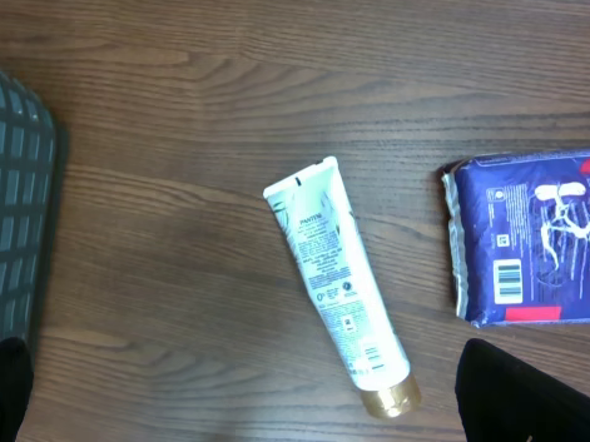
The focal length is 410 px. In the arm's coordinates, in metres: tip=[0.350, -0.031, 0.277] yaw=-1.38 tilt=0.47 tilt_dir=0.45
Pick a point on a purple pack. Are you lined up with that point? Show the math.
Purple pack: pixel (543, 205)
Going straight down, the gripper lands at: (274, 253)
Gap right in the picture: about 0.195 m
Gap up in the picture: about 0.045 m
Picture right, in the arm's axes = (cos(yaw), sin(yaw)) = (cos(-1.38), sin(-1.38)) = (0.190, -0.982)
Picture up, in the arm's axes = (-sin(yaw), cos(yaw)) = (0.982, 0.190)
Move = gap right * picture right + gap up * picture up = 0.195 * (0.190, -0.982) + 0.045 * (0.982, 0.190) = (0.081, -0.183) m
Goal = tip + move = (0.350, -0.031) + (0.081, -0.183) = (0.431, -0.214) m
Length of the move = sqrt(0.081^2 + (-0.183)^2) = 0.200 m
Lined up (within 0.02 m)? 0.200 >= 0.02, so no
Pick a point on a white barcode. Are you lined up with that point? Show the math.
White barcode: pixel (506, 266)
Going straight down, the gripper lands at: (274, 253)
Gap right in the picture: about 0.173 m
Gap up in the picture: about 0.000 m
Picture right, in the arm's axes = (cos(yaw), sin(yaw)) = (cos(-1.38), sin(-1.38)) = (0.190, -0.982)
Picture up, in the arm's axes = (-sin(yaw), cos(yaw)) = (0.982, 0.190)
Move = gap right * picture right + gap up * picture up = 0.173 * (0.190, -0.982) + 0.000 * (0.982, 0.190) = (0.033, -0.170) m
Goal = tip + move = (0.350, -0.031) + (0.033, -0.170) = (0.383, -0.201) m
Length of the move = sqrt(0.033^2 + (-0.170)^2) = 0.173 m
Lined up (within 0.02 m)? 0.173 >= 0.02, so no
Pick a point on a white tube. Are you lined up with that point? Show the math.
White tube: pixel (306, 198)
Going straight down, the gripper lands at: (274, 253)
Gap right in the picture: about 0.027 m
Gap up in the picture: about 0.051 m
Picture right, in the arm's axes = (cos(yaw), sin(yaw)) = (cos(-1.38), sin(-1.38)) = (0.190, -0.982)
Picture up, in the arm's axes = (-sin(yaw), cos(yaw)) = (0.982, 0.190)
Move = gap right * picture right + gap up * picture up = 0.027 * (0.190, -0.982) + 0.051 * (0.982, 0.190) = (0.055, -0.017) m
Goal = tip + move = (0.350, -0.031) + (0.055, -0.017) = (0.405, -0.048) m
Length of the move = sqrt(0.055^2 + (-0.017)^2) = 0.058 m
Lined up (within 0.02 m)? 0.058 >= 0.02, so no
